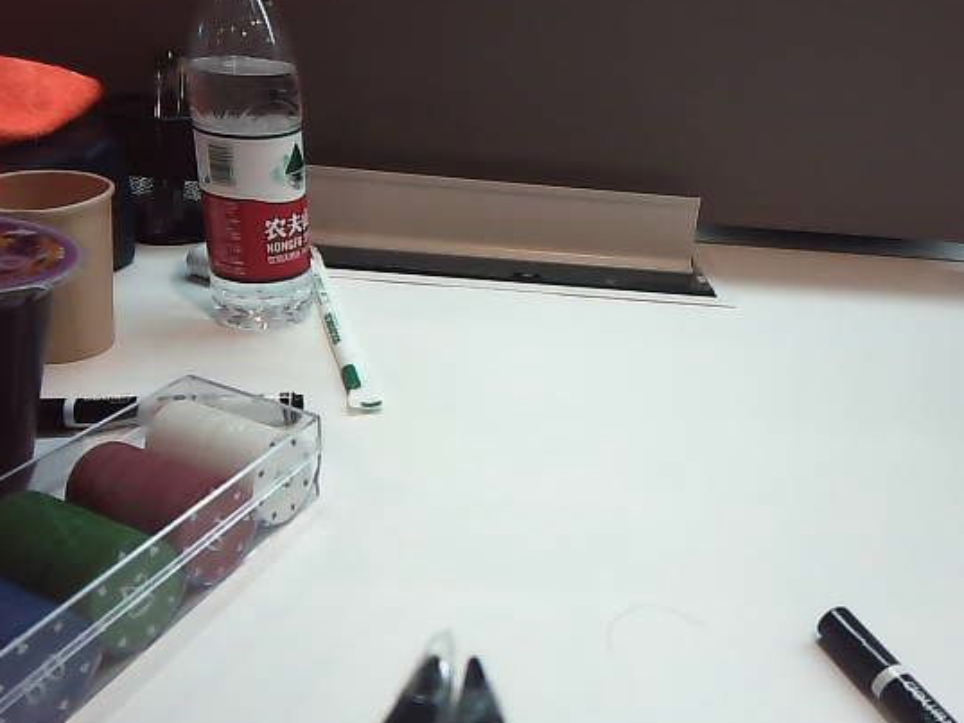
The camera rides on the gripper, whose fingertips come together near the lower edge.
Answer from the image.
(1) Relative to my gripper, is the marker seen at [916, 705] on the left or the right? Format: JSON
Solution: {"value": "right"}
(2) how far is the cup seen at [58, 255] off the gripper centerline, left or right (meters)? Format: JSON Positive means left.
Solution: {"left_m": 0.177}
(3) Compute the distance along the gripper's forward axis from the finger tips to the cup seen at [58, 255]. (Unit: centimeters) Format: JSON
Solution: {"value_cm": 23.5}
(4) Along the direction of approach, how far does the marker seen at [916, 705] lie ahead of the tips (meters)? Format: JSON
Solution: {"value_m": 0.131}
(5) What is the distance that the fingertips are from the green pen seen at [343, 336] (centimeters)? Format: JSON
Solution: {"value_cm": 44.7}
